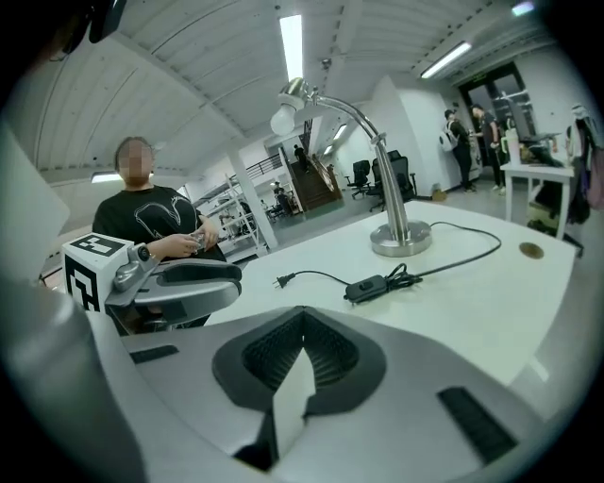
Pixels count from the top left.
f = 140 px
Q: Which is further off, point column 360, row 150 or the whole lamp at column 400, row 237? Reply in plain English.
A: Comparing how far point column 360, row 150 and the whole lamp at column 400, row 237 are from the camera, the farther is point column 360, row 150.
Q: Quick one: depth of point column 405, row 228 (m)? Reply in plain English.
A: Point column 405, row 228 lies at roughly 0.29 meters from the camera.
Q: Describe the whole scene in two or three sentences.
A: A silver desk lamp with a curved neck and a bare bulb stands on a white table, with its black cord and inline switch spread out in front of it. A person in a black T-shirt stands at the left, near a gripper with a black-and-white marker cube. Behind them is a large indoor workspace with office chairs, a staircase, ceiling lights and a few other people.
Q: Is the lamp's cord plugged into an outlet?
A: No, its plug is lying loose.
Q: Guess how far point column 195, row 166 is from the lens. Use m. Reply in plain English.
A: The estimated depth of point column 195, row 166 from the camera is 3.10 meters.
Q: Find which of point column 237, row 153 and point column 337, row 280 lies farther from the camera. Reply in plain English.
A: Of point column 237, row 153 and point column 337, row 280, the one farther from the camera is point column 237, row 153.
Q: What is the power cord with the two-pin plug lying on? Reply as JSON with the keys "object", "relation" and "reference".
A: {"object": "power cord", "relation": "on", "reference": "white table"}
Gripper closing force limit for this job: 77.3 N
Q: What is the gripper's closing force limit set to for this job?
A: The closing force limit is 77.3 N.
